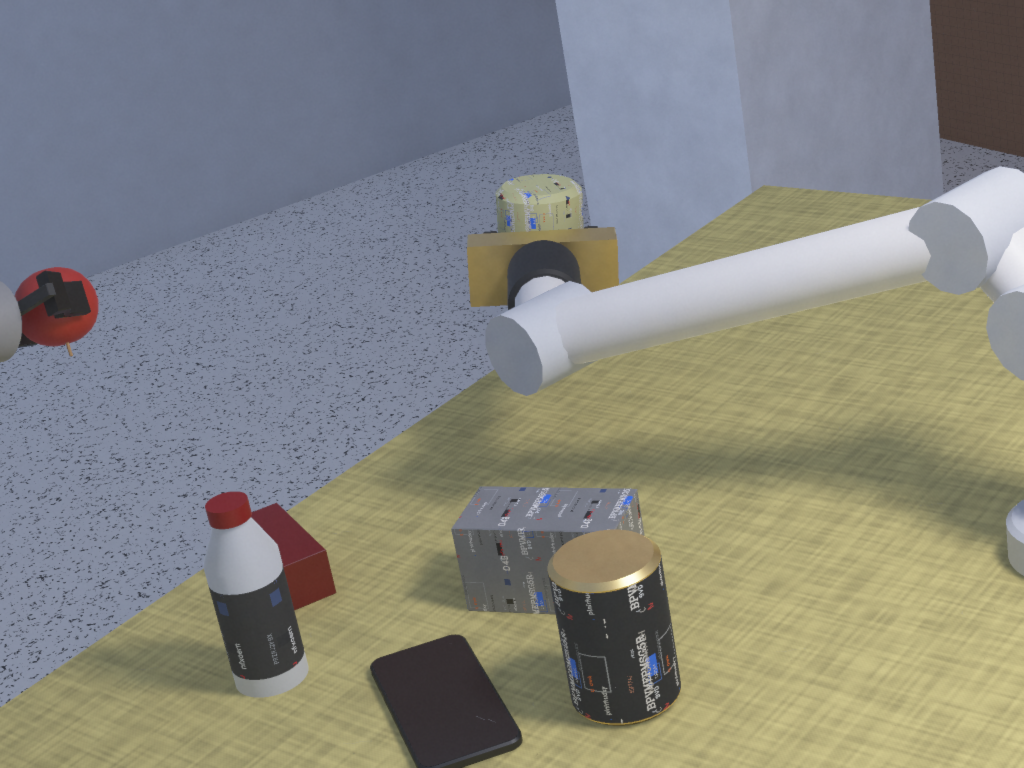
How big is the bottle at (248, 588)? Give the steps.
Physical size ~ 15.0 cm
Opposite edges: (224, 493), (276, 694)
Size in pixels = sqrt((276 - 224)**2 + (694 - 493)**2) = 208 px
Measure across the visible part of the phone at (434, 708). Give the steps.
Physical size ~ 7.2 cm
Opposite edges: (397, 727), (490, 682)
Size in pixels = sqrt((490 - 397)**2 + (727 - 682)**2) = 103 px
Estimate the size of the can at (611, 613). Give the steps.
Physical size ~ 12.6 cm
Opposite edges: (599, 531), (629, 724)
Size in pixels = sqrt((629 - 599)**2 + (724 - 531)**2) = 195 px
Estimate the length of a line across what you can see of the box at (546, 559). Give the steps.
Physical size ~ 9.2 cm
Opposite edges: (546, 613), (548, 487)
Size in pixels = sqrt((548 - 546)**2 + (613 - 487)**2) = 126 px
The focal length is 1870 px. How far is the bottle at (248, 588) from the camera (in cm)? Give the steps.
Depth = focal length * physical size / size in pixels = 1870 * 15.0 / 208 = 134.9 cm
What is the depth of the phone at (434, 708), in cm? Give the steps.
Depth = focal length * physical size / size in pixels = 1870 * 7.2 / 103 = 130.7 cm
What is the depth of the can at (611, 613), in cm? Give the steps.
Depth = focal length * physical size / size in pixels = 1870 * 12.6 / 195 = 120.8 cm
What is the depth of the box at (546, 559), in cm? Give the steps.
Depth = focal length * physical size / size in pixels = 1870 * 9.2 / 126 = 136.5 cm
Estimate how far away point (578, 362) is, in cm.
140.4
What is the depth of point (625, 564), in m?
1.19
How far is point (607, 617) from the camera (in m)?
1.18
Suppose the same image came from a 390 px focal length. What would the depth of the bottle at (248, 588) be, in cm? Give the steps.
Depth = focal length * physical size / size in pixels = 390 * 15.0 / 208 = 28.1 cm
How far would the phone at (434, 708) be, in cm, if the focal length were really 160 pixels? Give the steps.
Depth = focal length * physical size / size in pixels = 160 * 7.2 / 103 = 11.2 cm
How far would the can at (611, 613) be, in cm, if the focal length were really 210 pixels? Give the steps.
Depth = focal length * physical size / size in pixels = 210 * 12.6 / 195 = 13.6 cm
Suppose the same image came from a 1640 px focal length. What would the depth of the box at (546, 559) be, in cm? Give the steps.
Depth = focal length * physical size / size in pixels = 1640 * 9.2 / 126 = 119.7 cm
